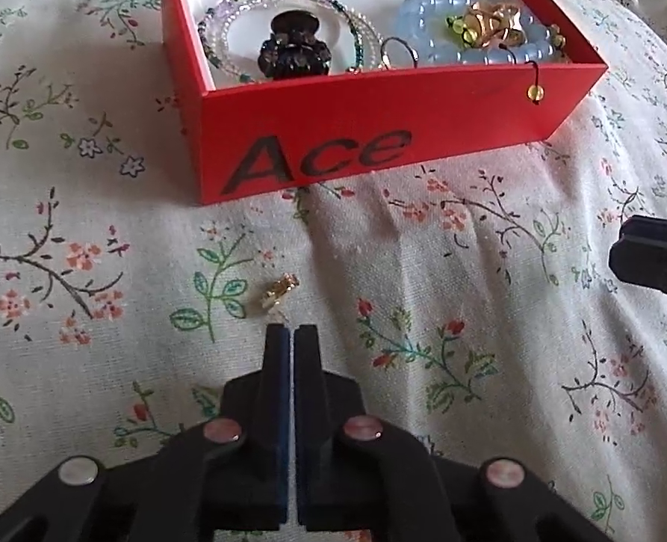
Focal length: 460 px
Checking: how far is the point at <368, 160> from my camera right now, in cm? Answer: About 16.8cm
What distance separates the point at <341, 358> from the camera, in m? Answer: About 0.145m
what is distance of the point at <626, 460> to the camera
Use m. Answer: About 0.144m
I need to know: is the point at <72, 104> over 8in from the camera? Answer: No
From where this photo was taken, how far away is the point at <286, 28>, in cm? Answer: About 13.1cm
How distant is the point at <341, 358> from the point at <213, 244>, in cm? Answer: About 5.7cm
